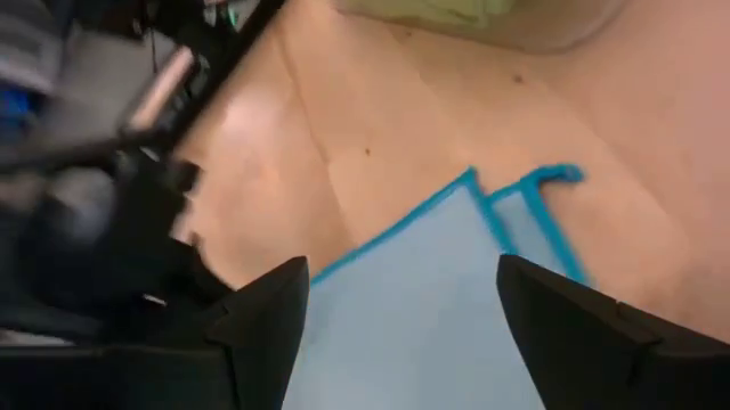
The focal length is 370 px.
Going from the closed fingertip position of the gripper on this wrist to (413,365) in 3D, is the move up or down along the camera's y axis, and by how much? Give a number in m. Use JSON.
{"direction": "down", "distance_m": 0.064}

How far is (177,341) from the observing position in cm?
5.8

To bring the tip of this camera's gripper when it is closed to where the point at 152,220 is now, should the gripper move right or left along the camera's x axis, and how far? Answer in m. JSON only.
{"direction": "left", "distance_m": 0.114}

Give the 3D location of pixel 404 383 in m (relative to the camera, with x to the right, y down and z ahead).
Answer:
(0.020, 0.093, 0.196)

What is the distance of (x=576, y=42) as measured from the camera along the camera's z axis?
0.176m

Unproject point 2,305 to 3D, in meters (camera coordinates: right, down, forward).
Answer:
(-0.156, 0.042, 0.157)

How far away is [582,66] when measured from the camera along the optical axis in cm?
17.3

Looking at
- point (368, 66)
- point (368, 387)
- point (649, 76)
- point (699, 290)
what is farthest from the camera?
point (368, 66)

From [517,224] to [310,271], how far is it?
5.76 inches

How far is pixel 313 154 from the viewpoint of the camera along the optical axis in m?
0.293

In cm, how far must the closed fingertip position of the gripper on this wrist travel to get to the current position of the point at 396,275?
10.8

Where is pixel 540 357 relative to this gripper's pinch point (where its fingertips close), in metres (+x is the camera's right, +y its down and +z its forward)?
(0.030, 0.016, -0.024)

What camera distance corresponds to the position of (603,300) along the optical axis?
0.075 metres

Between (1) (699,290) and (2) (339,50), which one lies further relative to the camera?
(2) (339,50)

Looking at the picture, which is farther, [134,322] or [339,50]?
[339,50]

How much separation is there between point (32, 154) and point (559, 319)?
1.825 feet

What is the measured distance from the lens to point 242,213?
1.117ft

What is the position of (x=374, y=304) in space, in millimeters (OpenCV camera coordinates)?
(4, 57, 221)

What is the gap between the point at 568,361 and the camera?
7.5cm

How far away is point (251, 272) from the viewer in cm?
31.1

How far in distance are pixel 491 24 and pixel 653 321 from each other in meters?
0.185

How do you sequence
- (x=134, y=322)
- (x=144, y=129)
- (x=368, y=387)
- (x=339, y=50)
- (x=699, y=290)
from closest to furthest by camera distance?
(x=699, y=290) < (x=134, y=322) < (x=368, y=387) < (x=339, y=50) < (x=144, y=129)

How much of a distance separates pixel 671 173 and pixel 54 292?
26.4 cm

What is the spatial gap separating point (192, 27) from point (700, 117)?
1.328ft

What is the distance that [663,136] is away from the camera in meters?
0.147

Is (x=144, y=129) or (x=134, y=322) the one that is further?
(x=144, y=129)

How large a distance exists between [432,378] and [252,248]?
19.3 centimetres
